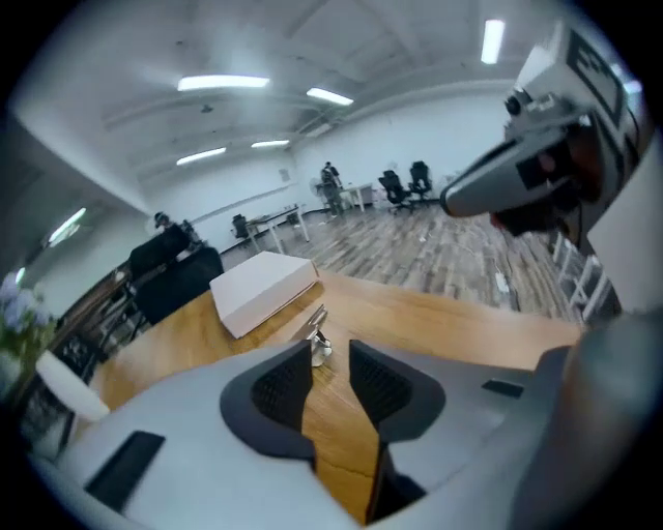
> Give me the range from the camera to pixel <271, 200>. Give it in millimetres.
5495 mm from the camera.
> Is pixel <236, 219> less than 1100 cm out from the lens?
Yep
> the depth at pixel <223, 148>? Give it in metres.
Looks like 3.102 m.
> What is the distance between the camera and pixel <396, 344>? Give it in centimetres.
The camera is 19.3 cm from pixel <396, 344>.
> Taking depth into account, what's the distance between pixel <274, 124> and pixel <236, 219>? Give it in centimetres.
About 323.9 cm.
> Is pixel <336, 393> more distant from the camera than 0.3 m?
Nope
